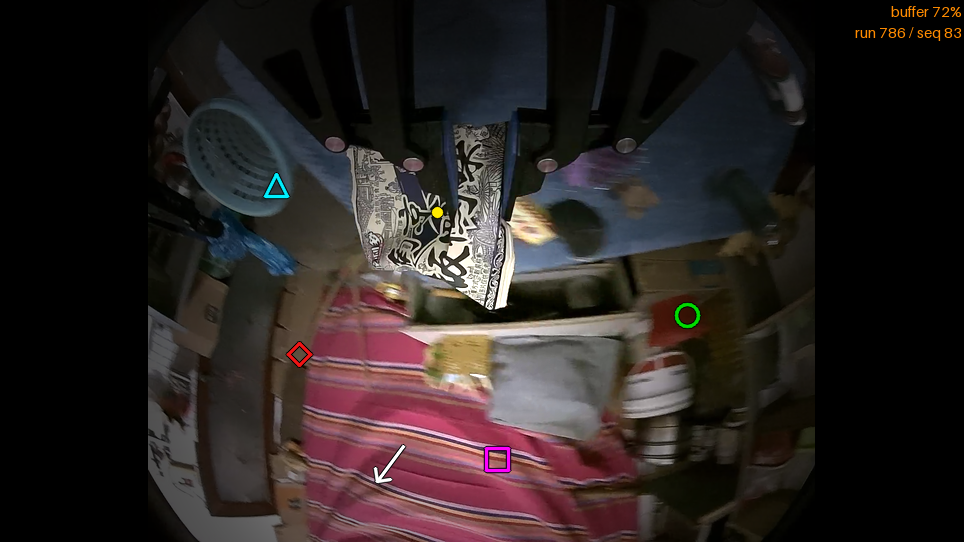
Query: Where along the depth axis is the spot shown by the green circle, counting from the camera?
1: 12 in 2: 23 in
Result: 2: 23 in
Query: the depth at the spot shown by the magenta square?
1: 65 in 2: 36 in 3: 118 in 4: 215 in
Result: 2: 36 in
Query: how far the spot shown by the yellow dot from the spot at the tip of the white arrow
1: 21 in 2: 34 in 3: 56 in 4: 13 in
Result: 3: 56 in
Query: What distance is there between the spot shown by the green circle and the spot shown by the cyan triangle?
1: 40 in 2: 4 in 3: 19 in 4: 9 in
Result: 1: 40 in
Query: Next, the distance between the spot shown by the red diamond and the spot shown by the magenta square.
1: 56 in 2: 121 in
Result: 1: 56 in
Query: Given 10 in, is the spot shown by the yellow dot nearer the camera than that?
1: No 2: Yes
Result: 2: Yes
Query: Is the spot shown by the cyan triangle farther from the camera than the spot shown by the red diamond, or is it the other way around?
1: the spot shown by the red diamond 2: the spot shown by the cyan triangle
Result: 1: the spot shown by the red diamond
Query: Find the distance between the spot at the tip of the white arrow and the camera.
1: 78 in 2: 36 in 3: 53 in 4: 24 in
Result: 2: 36 in
